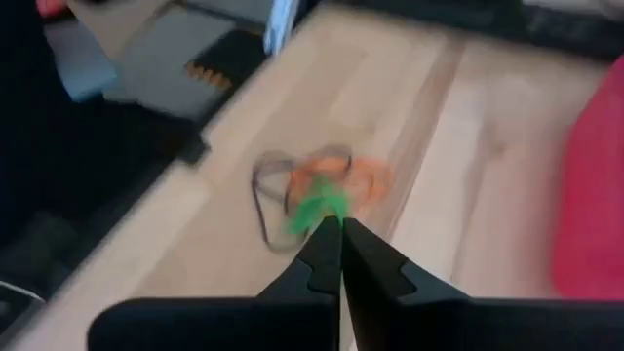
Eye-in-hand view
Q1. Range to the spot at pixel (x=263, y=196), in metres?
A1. approx. 0.241 metres

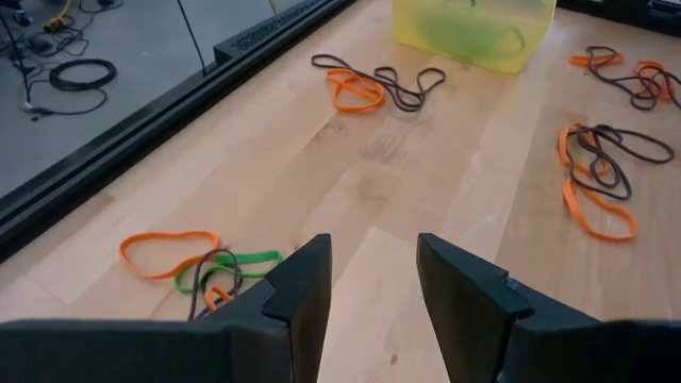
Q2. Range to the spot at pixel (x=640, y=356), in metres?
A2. approx. 0.035 metres

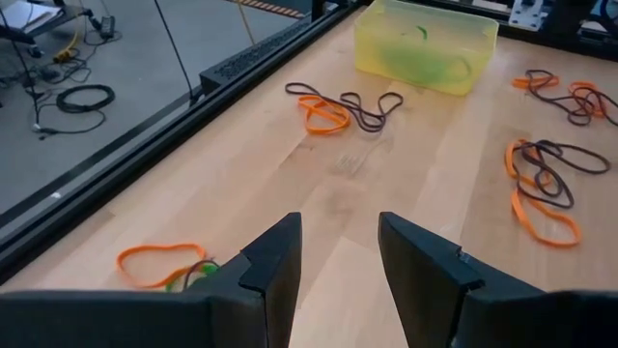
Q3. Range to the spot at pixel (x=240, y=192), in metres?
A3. approx. 0.310 metres

